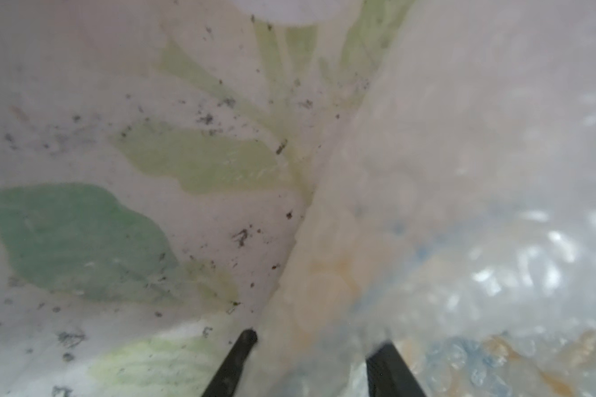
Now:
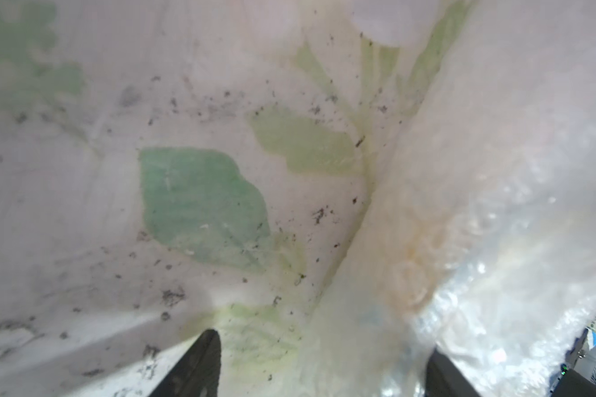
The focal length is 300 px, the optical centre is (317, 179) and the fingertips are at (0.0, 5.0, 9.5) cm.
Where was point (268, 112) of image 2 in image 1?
[140, 131]
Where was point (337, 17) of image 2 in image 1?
[211, 2]
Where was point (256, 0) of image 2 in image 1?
[86, 2]
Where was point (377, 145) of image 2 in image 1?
[309, 148]
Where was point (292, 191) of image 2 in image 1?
[197, 214]
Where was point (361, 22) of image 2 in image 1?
[249, 3]
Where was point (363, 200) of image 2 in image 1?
[302, 214]
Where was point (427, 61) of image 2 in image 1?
[363, 35]
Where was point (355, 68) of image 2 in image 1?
[252, 61]
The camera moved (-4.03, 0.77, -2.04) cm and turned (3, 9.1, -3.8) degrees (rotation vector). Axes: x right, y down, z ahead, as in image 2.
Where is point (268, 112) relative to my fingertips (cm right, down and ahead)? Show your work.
Same point in image 1: (140, 131)
Lens distortion: small
Without the rotation = (140, 131) rotated by (-3, -9.1, 3.8) degrees = (74, 128)
Parallax in x = 74 - 268 = -194 px
Pixels from centre = 74 - 317 = -243 px
Depth = (focal length * move right - pixels from centre * move ahead) / parallax = (300 * (-4.03) - (-243) * (-2.04)) / (-194) = (-1209 - 495.72) / (-194) = -1704.72 / (-194) = 8.8 cm
Right of the camera ≈ -1.4 cm
Down from the camera ≈ -1.8 cm
From the fingertips = (right, down, depth) - fingertips = (-1.4, -1.8, 8.8) - (0.0, 5.0, 9.5) = (-1.4, -6.8, -0.7) cm
Would closing now pinch that exact spot? no
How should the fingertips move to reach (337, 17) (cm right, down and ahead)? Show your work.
Same point in image 1: (211, 2)
Lens distortion: small
Without the rotation = (211, 2) rotated by (-3, -9.1, 3.8) degrees = (170, 3)
Parallax in x = 170 - 337 = -167 px
Pixels from centre = 170 - 317 = -147 px
Depth = (focal length * move right - pixels from centre * move ahead) / parallax = (300 * (-4.03) - (-147) * (-2.04)) / (-167) = (-1209 - 299.88) / (-167) = -1508.88 / (-167) = 9.0 cm
Right of the camera ≈ 0.6 cm
Down from the camera ≈ -4.6 cm
From the fingertips = (right, down, depth) - fingertips = (0.6, -4.6, 9.0) - (0.0, 5.0, 9.5) = (0.6, -9.6, -0.5) cm
Would closing now pinch that exact spot? no
